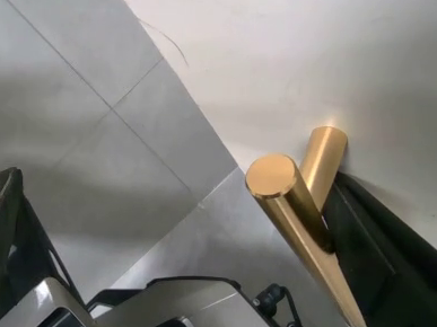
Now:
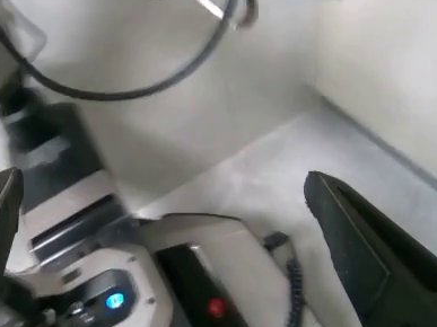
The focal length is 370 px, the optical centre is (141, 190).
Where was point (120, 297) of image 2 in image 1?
out of view
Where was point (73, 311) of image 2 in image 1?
out of view
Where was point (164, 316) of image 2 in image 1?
out of view
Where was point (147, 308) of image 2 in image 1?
out of view
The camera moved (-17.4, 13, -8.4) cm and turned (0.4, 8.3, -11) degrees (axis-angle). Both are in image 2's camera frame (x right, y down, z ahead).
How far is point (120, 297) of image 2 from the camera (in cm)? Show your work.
In image 1: out of view, so can't triangulate
Depth by eye: about 55.8 cm
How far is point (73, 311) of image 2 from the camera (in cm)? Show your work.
In image 1: out of view, so can't triangulate
Depth by eye: about 54.7 cm
